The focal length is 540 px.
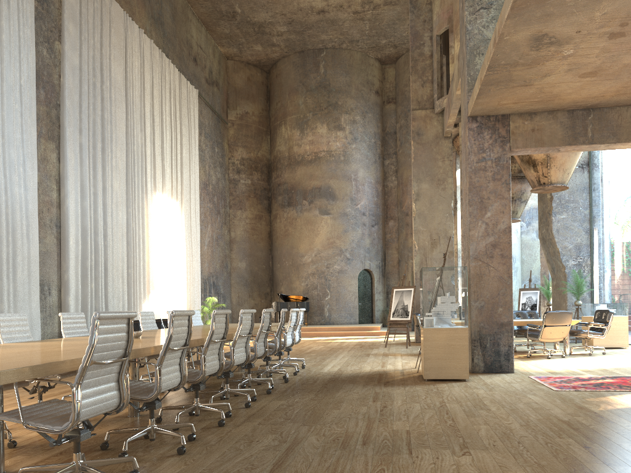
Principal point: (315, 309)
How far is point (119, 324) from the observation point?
3.13m

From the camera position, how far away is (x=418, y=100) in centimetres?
1515

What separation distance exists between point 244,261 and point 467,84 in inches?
625

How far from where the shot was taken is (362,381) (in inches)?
293

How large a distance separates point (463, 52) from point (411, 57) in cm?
739

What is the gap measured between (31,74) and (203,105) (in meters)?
10.2

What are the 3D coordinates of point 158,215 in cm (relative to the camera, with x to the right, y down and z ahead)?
(-452, -270, 1556)

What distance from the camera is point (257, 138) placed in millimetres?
23487

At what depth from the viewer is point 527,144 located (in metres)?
8.00

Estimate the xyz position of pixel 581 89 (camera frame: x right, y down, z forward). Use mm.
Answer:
(3519, -2914, 7167)

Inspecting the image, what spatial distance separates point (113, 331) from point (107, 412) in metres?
0.58

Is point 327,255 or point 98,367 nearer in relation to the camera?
point 98,367

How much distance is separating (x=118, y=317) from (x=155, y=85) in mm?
14501

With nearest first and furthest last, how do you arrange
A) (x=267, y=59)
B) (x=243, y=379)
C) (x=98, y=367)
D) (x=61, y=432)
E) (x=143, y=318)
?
(x=61, y=432) → (x=98, y=367) → (x=243, y=379) → (x=143, y=318) → (x=267, y=59)

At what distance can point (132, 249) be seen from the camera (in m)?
14.0

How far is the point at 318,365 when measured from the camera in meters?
9.64

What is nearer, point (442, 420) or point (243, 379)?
point (442, 420)

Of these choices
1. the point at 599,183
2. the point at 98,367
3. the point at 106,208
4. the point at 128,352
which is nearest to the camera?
the point at 98,367

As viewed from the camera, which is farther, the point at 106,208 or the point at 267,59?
the point at 267,59

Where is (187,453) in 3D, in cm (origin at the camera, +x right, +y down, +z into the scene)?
(-91, 103, 386)

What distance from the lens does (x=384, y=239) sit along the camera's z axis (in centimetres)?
2338

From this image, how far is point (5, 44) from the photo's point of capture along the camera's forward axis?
9.53 metres

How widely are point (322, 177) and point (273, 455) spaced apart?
19.3 meters
